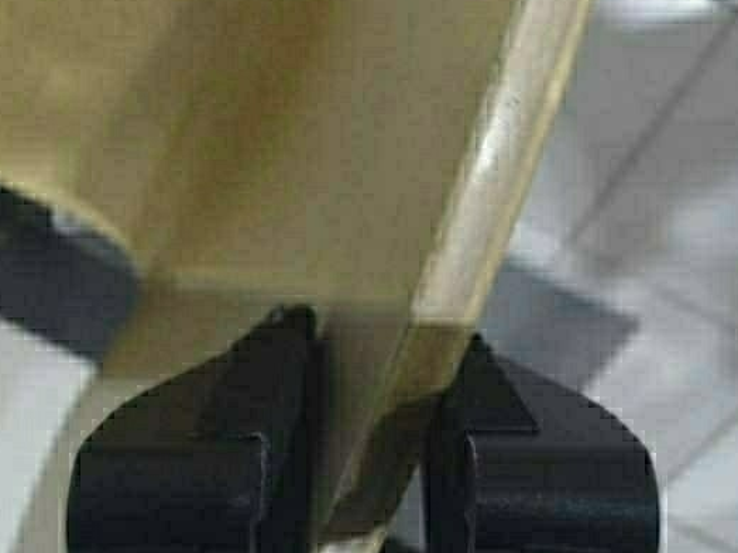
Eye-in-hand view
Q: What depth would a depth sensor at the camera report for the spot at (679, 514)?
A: 117.8 centimeters
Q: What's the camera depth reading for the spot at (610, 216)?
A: 97.1 centimeters
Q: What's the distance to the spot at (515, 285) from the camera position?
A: 104.3 centimeters
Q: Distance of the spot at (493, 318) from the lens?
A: 106.9 centimeters
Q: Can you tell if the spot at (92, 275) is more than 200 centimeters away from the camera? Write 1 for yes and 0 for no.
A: 0
